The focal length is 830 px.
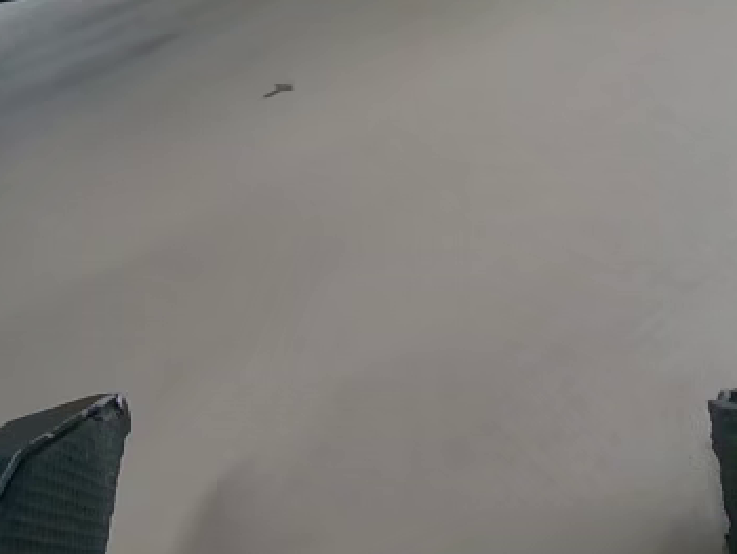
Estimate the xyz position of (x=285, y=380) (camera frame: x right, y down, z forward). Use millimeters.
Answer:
(-13, 16, 131)

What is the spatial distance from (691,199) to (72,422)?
106mm

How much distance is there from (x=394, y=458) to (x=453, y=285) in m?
0.04

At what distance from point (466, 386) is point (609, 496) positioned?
2.7 centimetres

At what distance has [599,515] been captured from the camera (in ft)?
0.33

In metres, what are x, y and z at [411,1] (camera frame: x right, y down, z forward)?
(0.012, -0.079, 0.247)

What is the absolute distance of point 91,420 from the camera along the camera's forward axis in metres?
0.09

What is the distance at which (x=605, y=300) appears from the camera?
12.9 centimetres

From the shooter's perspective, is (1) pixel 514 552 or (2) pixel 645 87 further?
(2) pixel 645 87

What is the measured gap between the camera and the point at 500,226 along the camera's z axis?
150mm

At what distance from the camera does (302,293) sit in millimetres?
149

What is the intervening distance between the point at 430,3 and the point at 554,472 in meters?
0.17

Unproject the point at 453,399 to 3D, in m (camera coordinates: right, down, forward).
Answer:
(0.012, 0.018, 0.119)

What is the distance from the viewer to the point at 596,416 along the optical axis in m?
0.11

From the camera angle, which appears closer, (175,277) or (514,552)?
(514,552)

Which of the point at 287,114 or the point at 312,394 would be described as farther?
the point at 287,114

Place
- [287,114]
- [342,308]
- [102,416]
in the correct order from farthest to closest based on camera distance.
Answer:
[287,114]
[342,308]
[102,416]

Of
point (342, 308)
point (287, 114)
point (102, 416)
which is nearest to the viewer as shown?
point (102, 416)

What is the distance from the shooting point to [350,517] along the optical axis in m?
0.11

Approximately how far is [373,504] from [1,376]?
0.272ft

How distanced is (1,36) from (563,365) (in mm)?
304

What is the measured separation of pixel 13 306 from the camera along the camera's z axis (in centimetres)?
17.2

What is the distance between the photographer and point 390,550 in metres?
0.10
